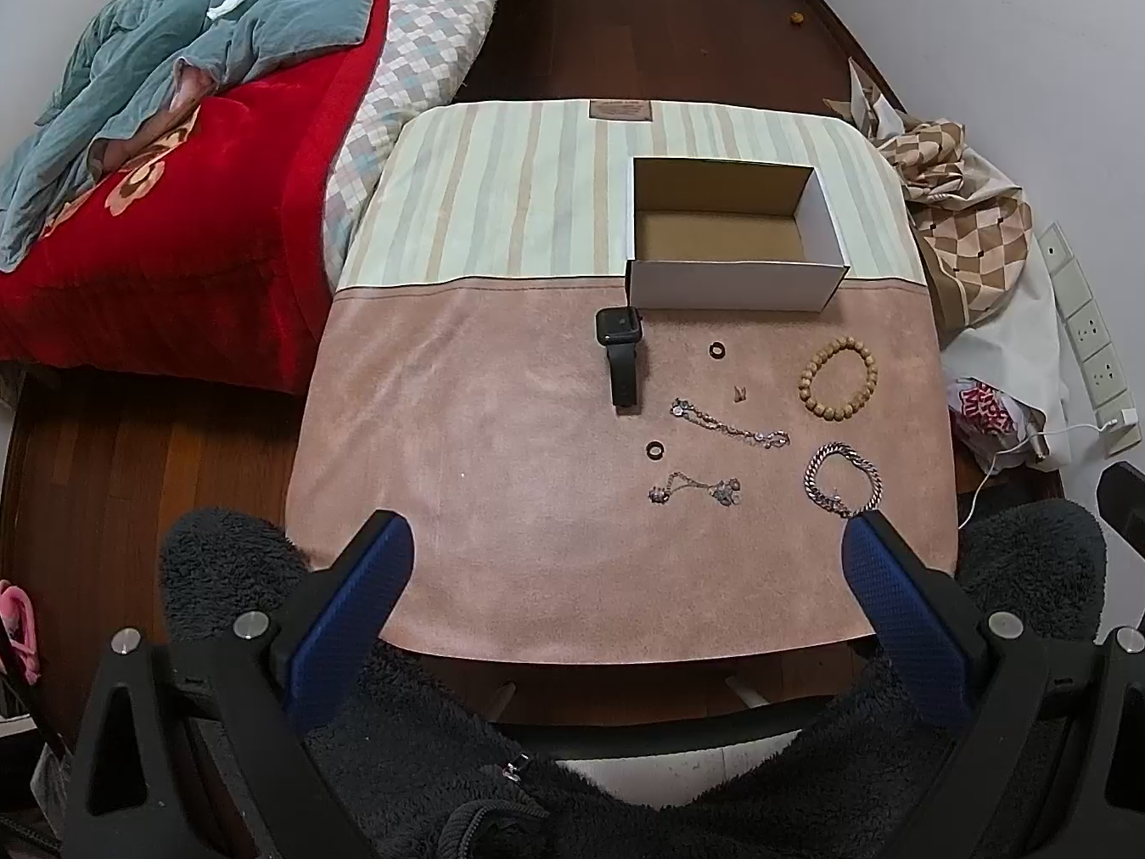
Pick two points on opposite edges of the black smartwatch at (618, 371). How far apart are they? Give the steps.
Physical span ≈ 7.7 cm
Edges: (618, 307), (618, 407)
Span in pixels = 407 - 307 = 100 px
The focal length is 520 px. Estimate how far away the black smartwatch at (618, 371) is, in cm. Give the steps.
Distance from the camera = focal length × physical span / span in pixels = 520 × 7.7 / 100 = 40.0 cm
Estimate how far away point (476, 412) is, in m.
0.409
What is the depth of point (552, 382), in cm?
42.2
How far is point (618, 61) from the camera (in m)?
1.374
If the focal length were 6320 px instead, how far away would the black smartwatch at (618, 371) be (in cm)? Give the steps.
Distance from the camera = focal length × physical span / span in pixels = 6320 × 7.7 / 100 = 486.6 cm
